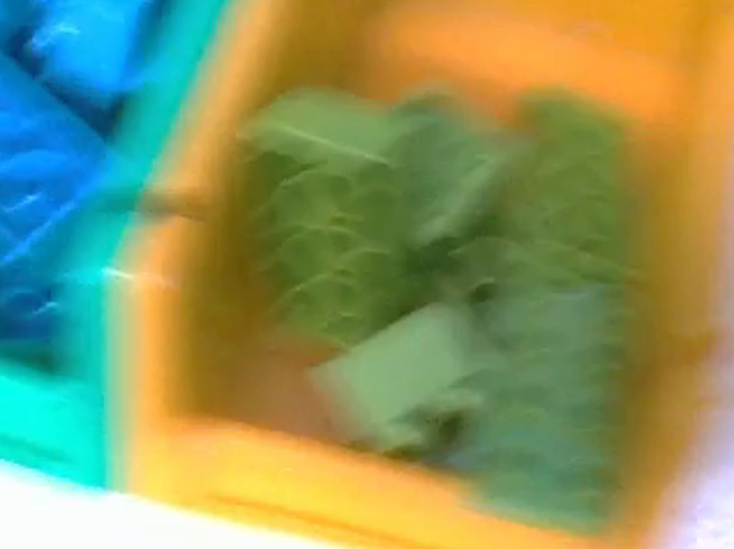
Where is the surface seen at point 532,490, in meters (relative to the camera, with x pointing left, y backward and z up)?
(-0.035, -0.188, -0.046)

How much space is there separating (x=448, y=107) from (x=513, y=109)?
0.05m

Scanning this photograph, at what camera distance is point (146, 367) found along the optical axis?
19.6 cm

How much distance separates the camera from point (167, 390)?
0.654ft

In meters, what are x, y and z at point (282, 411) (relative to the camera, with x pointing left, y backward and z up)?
(0.022, -0.248, -0.037)

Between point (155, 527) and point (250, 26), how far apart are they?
0.13 meters

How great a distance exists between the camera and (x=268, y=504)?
20.8 centimetres

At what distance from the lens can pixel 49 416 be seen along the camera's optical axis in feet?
0.71

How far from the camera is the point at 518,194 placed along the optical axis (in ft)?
0.76

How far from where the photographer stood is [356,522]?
20.2 cm

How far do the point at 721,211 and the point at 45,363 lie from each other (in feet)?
0.56

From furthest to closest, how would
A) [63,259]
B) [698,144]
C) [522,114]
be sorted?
[522,114]
[63,259]
[698,144]

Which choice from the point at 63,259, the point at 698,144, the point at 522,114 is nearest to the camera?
the point at 698,144

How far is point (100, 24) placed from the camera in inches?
9.86

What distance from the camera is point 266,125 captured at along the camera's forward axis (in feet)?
0.66

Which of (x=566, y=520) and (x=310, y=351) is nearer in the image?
(x=566, y=520)

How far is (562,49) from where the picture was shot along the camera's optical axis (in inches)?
10.82

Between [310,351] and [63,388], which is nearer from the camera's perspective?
[63,388]

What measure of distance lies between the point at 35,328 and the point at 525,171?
0.431 feet

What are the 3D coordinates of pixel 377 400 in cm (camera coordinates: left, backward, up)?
(-0.3, -20.6, -2.8)

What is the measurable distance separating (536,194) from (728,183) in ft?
0.17

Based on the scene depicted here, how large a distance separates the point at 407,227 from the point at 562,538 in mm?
79

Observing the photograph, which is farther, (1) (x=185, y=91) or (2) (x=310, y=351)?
(2) (x=310, y=351)
